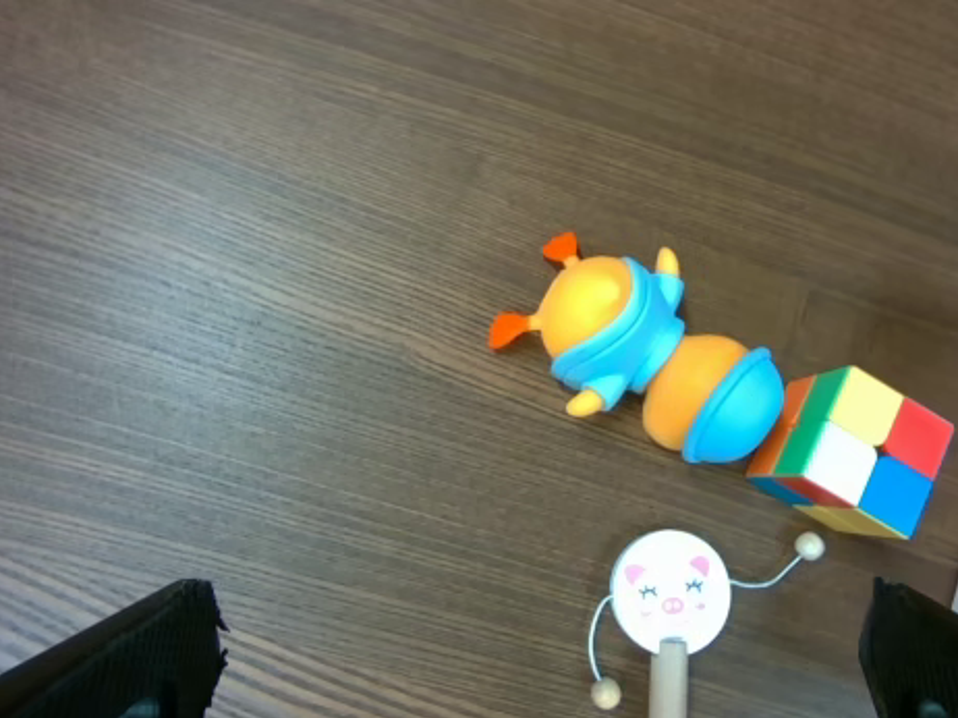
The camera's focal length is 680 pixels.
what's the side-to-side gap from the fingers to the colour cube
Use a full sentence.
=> The TCP must translate sideways to align with the colour cube, by 115 millimeters to the right.
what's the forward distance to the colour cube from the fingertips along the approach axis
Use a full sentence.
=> The approach depth from the fingertips to the colour cube is about 143 millimeters.
